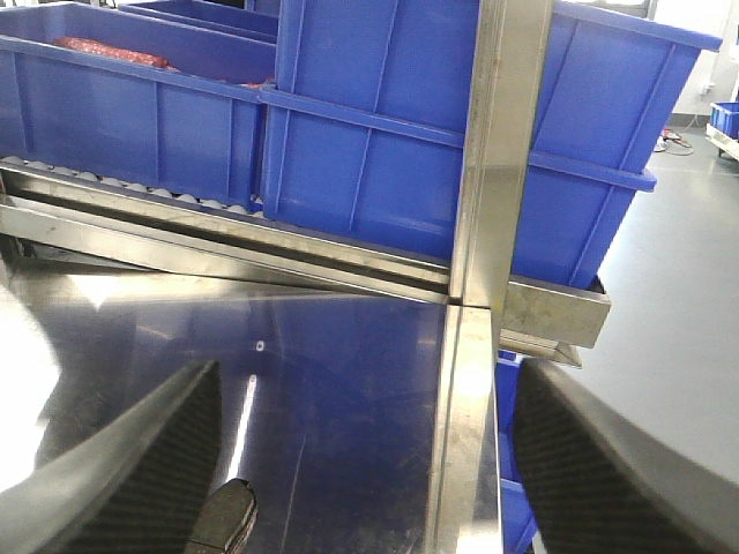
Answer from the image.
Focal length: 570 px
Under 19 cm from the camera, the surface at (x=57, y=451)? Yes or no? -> No
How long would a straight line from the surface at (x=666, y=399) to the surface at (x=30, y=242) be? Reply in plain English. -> The surface at (x=666, y=399) and the surface at (x=30, y=242) are 175.3 cm apart.
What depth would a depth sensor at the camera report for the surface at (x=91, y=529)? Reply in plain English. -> The estimated depth of the surface at (x=91, y=529) from the camera is 6.5 cm.
